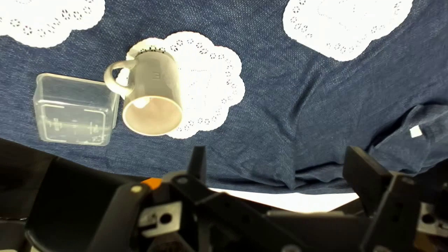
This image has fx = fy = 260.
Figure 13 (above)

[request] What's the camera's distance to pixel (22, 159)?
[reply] 1838 millimeters
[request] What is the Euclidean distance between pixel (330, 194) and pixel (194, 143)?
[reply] 667 millimeters
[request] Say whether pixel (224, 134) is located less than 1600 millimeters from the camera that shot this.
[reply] yep
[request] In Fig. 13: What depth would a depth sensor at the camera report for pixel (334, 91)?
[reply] 611 millimeters
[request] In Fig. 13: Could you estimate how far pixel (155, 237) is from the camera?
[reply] 112 millimeters
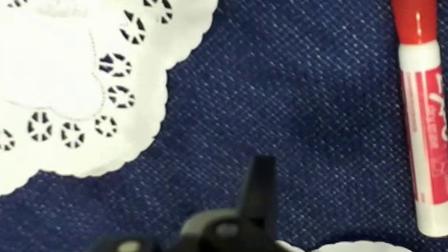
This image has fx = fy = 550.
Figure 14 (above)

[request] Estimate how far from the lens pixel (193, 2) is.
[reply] 226 millimeters
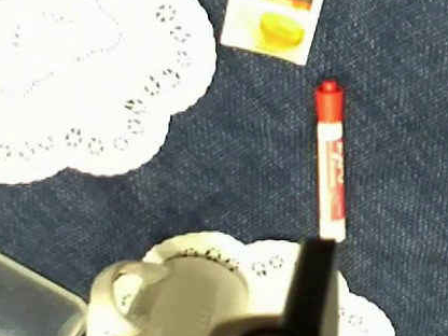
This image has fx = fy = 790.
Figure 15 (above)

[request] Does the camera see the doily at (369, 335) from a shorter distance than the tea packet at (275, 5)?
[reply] nope
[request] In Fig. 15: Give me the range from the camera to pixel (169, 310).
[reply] 534 millimeters
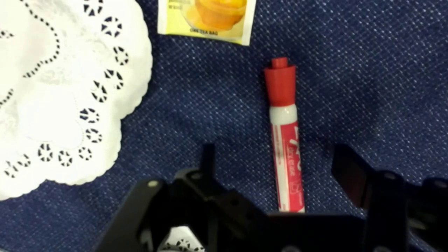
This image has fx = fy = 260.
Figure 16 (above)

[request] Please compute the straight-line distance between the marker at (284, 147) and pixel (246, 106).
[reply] 36 millimeters
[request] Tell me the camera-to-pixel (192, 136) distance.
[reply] 179 millimeters
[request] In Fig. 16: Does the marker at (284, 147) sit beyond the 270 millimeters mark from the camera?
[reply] nope
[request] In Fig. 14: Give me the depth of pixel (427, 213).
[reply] 238 millimeters
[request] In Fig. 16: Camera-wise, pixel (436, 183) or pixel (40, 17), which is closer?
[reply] pixel (436, 183)
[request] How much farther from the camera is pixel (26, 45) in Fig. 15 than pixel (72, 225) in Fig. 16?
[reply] 341 millimeters
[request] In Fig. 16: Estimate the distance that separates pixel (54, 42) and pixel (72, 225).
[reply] 148 millimeters
